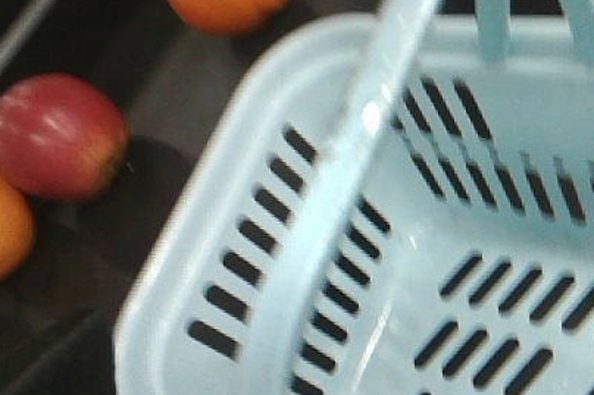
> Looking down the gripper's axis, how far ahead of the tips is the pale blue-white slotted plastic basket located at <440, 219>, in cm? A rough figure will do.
Still 28 cm.
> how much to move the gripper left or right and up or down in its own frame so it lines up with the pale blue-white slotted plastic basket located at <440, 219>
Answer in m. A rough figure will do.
It's 0.04 m to the right and 0.11 m down in the gripper's frame.
